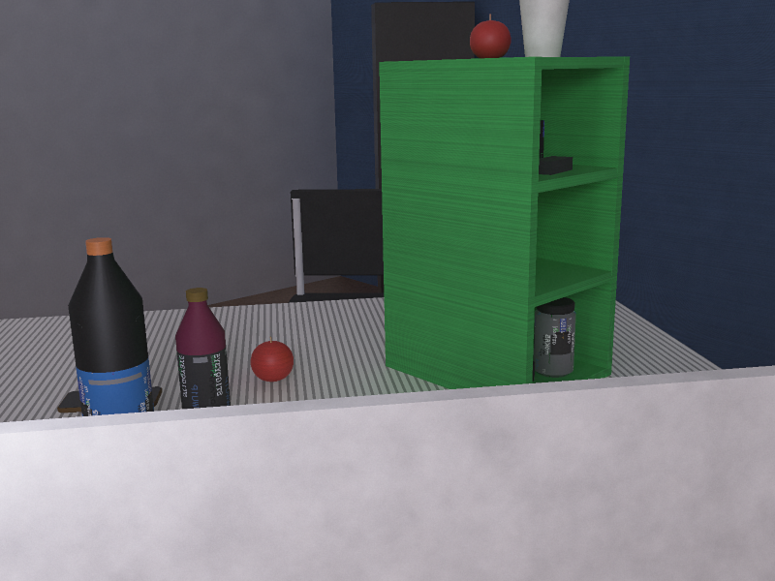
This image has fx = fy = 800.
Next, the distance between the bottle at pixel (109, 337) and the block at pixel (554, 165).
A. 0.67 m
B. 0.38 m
A.
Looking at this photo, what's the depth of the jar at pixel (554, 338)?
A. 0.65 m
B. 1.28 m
B.
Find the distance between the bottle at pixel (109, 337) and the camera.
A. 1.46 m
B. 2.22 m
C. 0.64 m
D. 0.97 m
D.
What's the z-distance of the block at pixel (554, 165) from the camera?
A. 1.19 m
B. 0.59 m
A.
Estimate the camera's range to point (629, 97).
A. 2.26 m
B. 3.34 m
B.
